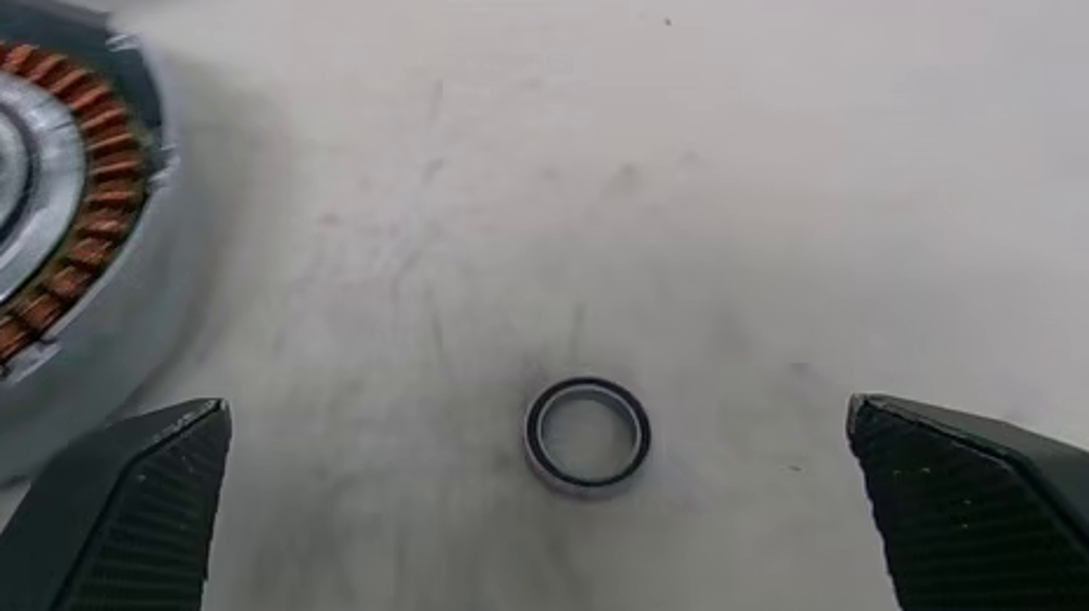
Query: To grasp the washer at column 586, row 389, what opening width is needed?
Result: 0.7 in.
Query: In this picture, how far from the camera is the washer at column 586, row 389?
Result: 5.7 in.
